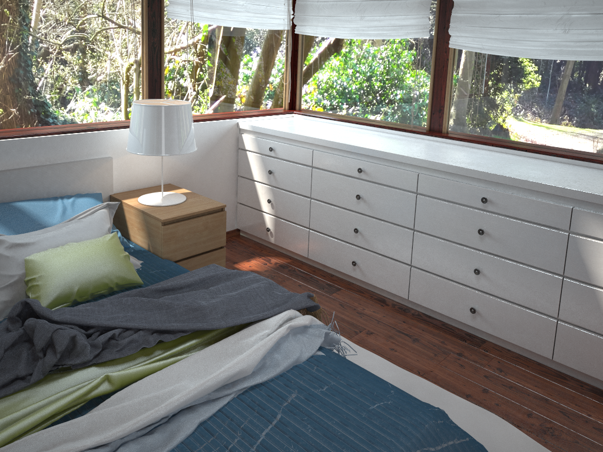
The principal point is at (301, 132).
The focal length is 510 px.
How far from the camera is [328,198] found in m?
3.27

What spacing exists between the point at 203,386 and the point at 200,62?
2.49 m

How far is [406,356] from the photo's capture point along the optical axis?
2477mm

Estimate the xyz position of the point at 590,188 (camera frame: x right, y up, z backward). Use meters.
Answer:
(1.29, -0.25, -2.29)

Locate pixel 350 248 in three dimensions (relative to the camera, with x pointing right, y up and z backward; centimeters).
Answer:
(30, -72, -318)

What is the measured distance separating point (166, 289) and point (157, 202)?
37.2 inches

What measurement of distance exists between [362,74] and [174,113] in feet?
5.22

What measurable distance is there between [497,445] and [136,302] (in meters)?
1.46

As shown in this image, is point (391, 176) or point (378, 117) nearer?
point (391, 176)

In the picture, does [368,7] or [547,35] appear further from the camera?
[368,7]

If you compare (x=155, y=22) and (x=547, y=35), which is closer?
(x=547, y=35)

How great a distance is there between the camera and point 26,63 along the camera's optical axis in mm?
2849

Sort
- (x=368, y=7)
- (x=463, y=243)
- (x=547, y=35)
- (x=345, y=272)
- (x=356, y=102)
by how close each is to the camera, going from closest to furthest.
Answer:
(x=463, y=243)
(x=547, y=35)
(x=345, y=272)
(x=368, y=7)
(x=356, y=102)

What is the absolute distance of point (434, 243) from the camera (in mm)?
2770

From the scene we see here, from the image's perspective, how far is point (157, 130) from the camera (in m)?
2.83

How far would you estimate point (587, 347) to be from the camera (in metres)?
2.28

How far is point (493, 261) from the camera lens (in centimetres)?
255

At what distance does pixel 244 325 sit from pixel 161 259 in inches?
34.6

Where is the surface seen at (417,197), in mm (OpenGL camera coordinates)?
(638, -355, -2819)

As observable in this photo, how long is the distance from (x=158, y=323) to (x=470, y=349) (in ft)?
5.17

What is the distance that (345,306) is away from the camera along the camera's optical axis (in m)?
2.94

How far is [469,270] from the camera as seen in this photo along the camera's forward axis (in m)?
2.64

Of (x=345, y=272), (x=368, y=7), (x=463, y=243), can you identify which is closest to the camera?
(x=463, y=243)
